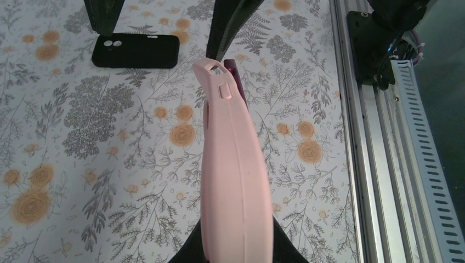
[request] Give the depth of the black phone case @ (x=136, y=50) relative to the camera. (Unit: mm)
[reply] 439 mm
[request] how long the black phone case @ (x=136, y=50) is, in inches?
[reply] 6 in
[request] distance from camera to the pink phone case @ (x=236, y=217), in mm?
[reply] 59 mm
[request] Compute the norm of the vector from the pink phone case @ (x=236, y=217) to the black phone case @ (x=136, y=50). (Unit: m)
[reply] 0.45 m
